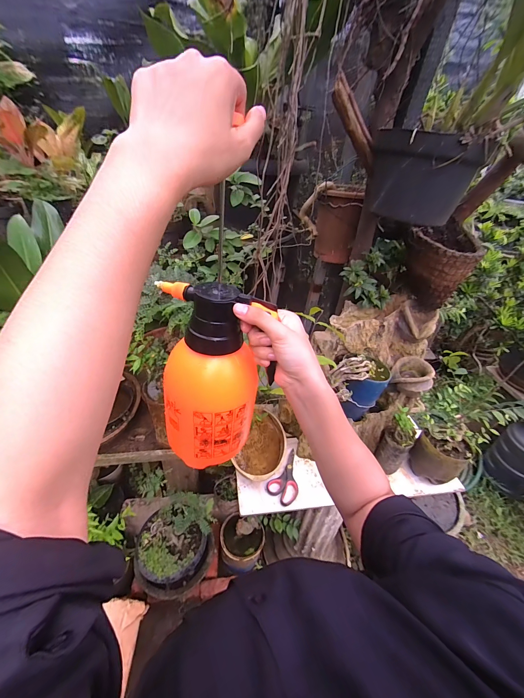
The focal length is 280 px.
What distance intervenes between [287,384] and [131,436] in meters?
0.925

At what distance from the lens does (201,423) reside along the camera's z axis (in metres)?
0.354

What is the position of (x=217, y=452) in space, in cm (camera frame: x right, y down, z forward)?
(-6.2, 14.6, 39.3)

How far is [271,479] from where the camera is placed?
27.92 inches

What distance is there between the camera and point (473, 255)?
570 millimetres

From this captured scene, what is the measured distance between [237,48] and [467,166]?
774mm

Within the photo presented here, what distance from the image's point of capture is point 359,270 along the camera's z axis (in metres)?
0.650

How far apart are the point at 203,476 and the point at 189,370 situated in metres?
1.199

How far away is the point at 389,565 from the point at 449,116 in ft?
1.952

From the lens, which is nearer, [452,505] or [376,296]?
[376,296]

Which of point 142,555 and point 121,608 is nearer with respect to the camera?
point 121,608

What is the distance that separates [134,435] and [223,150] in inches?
41.66

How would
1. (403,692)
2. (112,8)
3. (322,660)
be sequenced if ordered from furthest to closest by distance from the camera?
(112,8) → (322,660) → (403,692)

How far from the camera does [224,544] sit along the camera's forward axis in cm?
117.6

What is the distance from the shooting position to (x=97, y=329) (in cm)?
16.1

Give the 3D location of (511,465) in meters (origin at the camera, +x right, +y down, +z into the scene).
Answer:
(1.477, 0.692, 1.650)

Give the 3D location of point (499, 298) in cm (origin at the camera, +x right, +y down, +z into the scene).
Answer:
(69.3, -14.7, 81.5)

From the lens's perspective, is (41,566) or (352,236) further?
(352,236)

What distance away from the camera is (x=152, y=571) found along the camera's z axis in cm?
94.9

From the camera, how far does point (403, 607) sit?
0.216 meters

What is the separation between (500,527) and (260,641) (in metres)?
2.053

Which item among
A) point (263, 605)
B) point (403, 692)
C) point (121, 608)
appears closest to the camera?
point (403, 692)

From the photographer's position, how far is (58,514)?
0.156m
